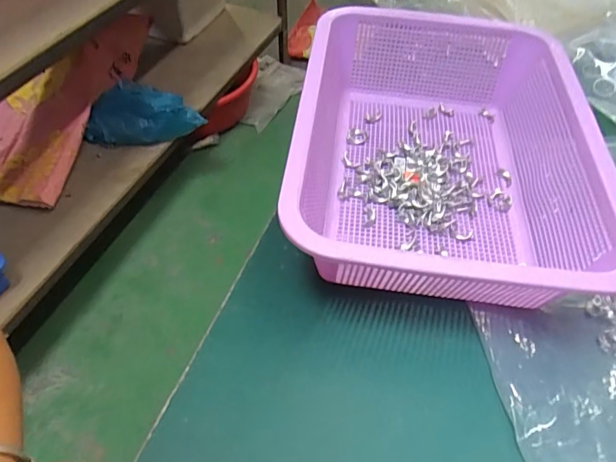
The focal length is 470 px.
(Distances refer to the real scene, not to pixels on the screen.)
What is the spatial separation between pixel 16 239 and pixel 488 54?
3.100 ft

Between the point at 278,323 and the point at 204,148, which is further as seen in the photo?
the point at 204,148

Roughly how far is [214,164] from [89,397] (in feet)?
2.289

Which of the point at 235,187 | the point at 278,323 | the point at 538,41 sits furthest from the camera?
the point at 235,187

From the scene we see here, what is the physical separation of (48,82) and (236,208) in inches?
22.07

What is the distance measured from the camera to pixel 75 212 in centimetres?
102.0

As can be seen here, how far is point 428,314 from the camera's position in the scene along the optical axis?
34.0 centimetres

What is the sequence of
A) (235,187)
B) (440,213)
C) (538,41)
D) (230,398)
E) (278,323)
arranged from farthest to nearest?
(235,187) > (538,41) > (440,213) > (278,323) > (230,398)

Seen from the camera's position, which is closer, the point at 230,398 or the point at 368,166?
the point at 230,398

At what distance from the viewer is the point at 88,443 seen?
0.949 m

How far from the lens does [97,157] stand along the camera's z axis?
1.172 meters

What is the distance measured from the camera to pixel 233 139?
1.462 m

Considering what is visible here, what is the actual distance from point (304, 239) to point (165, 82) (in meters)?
1.113

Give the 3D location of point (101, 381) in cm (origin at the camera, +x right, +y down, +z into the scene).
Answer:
(-45.0, 32.9, 102.8)

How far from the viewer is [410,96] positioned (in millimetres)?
484

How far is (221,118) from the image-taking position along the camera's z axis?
4.427ft

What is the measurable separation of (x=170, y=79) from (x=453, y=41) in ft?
3.151

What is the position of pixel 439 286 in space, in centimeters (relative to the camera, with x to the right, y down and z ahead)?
(8.9, 3.8, 32.4)

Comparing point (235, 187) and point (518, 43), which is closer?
point (518, 43)

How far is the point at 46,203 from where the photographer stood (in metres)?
1.029

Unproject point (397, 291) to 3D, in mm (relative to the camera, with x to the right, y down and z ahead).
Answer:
(64, 43, 340)

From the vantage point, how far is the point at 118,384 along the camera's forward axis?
1032 millimetres

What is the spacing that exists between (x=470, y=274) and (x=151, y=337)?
98.1 cm
